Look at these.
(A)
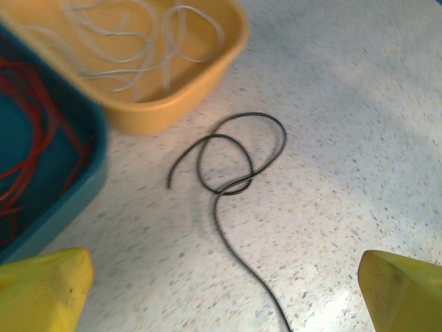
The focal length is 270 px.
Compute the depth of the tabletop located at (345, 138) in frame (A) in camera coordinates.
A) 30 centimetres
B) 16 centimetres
A) 30 centimetres
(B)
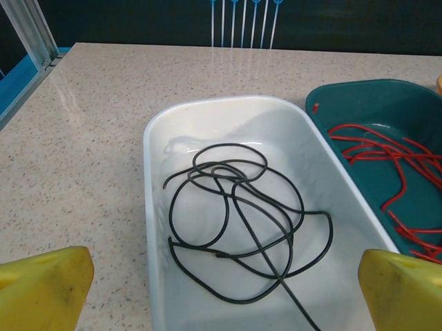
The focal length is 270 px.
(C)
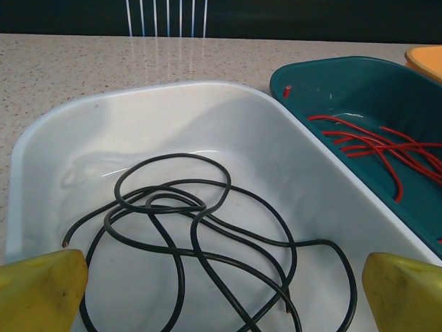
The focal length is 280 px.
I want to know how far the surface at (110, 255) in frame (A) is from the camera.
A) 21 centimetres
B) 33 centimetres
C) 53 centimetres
A) 21 centimetres
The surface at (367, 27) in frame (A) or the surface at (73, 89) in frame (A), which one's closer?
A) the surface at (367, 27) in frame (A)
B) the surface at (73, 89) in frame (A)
B) the surface at (73, 89) in frame (A)
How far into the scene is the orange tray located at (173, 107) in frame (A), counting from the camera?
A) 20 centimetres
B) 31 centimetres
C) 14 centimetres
A) 20 centimetres
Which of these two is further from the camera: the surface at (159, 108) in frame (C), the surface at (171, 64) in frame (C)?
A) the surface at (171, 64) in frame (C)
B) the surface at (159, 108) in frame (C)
A) the surface at (171, 64) in frame (C)
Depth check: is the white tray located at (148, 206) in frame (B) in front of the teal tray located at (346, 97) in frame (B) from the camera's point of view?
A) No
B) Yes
B) Yes
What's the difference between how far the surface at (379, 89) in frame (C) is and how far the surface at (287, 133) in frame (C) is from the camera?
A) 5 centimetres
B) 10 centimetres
B) 10 centimetres
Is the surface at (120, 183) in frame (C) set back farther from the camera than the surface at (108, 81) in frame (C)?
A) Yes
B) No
B) No
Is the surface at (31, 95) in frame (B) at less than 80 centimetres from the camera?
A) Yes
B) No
A) Yes
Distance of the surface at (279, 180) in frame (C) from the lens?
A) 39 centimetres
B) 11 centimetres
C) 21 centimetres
C) 21 centimetres
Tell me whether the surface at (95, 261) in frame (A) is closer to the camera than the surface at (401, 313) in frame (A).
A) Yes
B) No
B) No
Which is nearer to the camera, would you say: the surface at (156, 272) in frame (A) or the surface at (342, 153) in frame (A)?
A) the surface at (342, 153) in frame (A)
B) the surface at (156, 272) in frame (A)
B) the surface at (156, 272) in frame (A)
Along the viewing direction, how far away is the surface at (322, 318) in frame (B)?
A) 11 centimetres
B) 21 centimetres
B) 21 centimetres
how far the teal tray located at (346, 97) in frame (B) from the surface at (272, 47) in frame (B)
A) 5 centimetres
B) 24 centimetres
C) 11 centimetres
B) 24 centimetres
